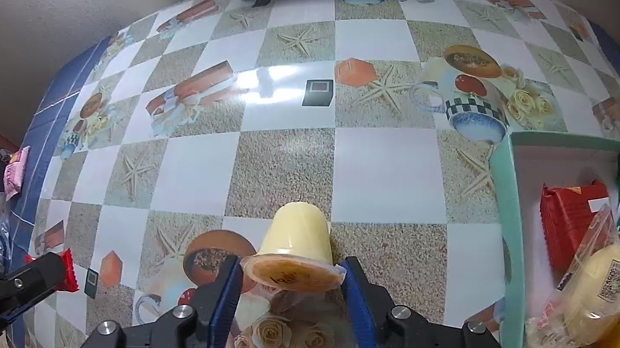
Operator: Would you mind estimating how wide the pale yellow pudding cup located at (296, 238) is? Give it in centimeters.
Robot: 4.1 cm
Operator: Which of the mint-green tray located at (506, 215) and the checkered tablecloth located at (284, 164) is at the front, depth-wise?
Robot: the mint-green tray
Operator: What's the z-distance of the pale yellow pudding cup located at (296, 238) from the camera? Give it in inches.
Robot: 4.5 in
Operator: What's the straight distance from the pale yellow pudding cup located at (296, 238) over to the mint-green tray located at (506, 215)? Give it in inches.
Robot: 4.5 in
